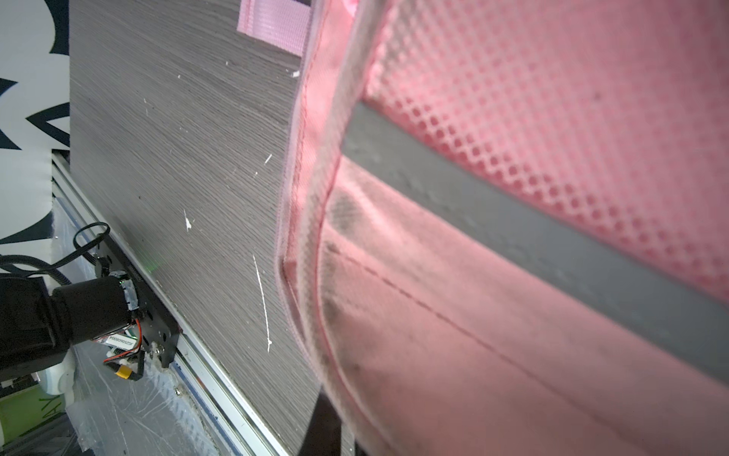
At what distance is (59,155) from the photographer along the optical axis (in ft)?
1.440

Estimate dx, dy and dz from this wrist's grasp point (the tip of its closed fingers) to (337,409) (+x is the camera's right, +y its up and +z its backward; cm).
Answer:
(-0.3, 0.3, 2.3)

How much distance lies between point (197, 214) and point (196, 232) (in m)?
0.017

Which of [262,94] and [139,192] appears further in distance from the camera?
[139,192]

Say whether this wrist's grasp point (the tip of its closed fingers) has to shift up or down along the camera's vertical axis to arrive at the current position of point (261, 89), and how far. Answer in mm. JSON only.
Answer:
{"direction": "up", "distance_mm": 145}

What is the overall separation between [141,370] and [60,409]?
1.525 feet

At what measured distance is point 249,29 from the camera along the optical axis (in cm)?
18.4

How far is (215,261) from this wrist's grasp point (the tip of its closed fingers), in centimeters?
19.5

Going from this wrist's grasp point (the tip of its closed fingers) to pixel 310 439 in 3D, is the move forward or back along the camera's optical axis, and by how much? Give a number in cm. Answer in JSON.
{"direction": "back", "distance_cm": 3.3}

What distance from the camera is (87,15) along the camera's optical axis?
12.22 inches

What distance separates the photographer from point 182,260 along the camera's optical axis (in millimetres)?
272

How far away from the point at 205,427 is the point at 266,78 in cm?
33.7

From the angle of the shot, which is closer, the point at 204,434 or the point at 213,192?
the point at 213,192

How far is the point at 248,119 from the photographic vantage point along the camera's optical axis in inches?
7.74

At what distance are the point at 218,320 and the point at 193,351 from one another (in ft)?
0.221

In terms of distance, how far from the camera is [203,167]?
232 millimetres

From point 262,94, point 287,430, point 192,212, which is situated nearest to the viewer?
point 262,94

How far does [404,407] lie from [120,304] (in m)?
0.359

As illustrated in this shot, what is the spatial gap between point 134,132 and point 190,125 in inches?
4.43

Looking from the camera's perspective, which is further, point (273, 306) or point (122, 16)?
point (122, 16)

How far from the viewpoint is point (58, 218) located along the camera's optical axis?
459 mm

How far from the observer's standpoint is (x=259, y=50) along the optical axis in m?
0.181

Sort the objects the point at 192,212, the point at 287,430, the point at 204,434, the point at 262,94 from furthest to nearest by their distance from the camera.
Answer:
the point at 204,434 → the point at 192,212 → the point at 287,430 → the point at 262,94

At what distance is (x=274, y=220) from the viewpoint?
19.7cm

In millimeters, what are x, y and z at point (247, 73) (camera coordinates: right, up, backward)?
(-77, 109, -191)

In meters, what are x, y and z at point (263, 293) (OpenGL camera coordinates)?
(-0.072, -0.050, -0.213)

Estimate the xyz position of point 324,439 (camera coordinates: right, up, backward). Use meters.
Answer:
(-0.006, -0.047, -0.061)
